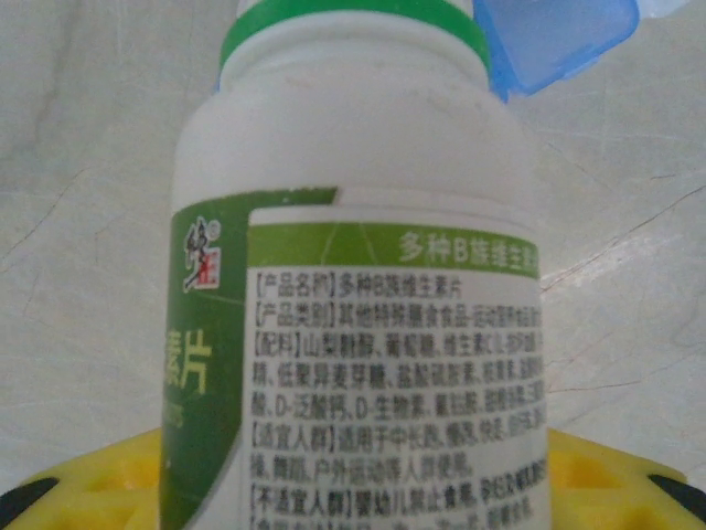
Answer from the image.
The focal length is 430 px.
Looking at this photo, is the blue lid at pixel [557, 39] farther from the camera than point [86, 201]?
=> nope
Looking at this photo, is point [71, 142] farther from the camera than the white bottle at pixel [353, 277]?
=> yep
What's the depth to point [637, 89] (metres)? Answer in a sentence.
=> The distance between the lens and point [637, 89] is 0.112 m.
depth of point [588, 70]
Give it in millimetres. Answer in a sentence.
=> Relative to the camera, point [588, 70] sits at a depth of 111 mm.
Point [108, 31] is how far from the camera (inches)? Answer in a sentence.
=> The distance between the lens and point [108, 31] is 4.4 in.
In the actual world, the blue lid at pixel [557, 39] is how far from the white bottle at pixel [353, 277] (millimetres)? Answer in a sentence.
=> Taking depth into account, the blue lid at pixel [557, 39] and the white bottle at pixel [353, 277] are 79 mm apart.
